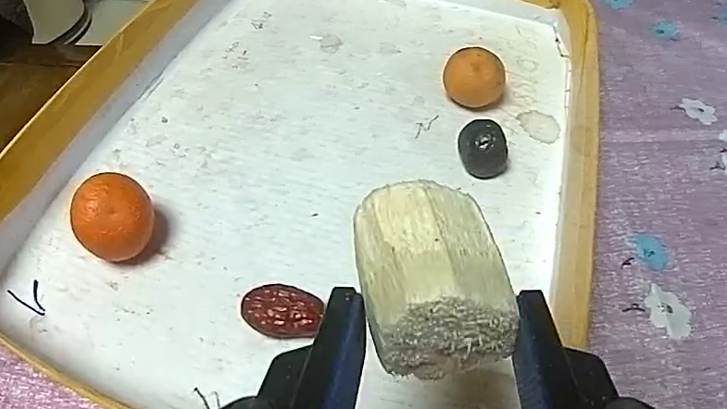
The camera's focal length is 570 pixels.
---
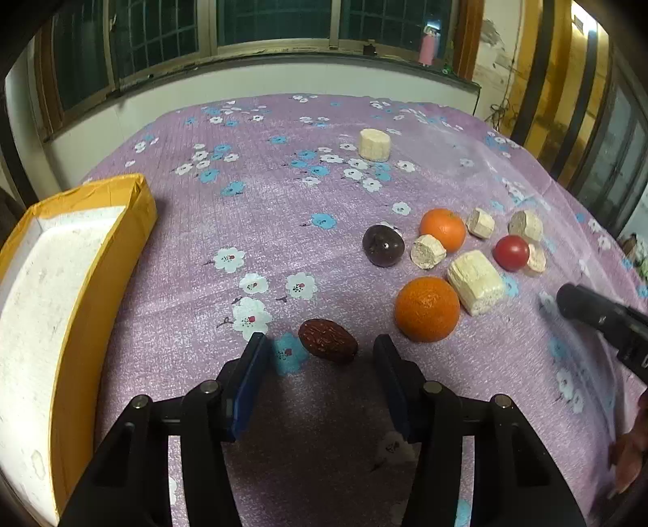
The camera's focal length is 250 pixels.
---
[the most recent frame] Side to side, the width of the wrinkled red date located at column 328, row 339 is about 1.8 cm.
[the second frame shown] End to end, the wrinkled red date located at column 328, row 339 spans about 3.0 cm.
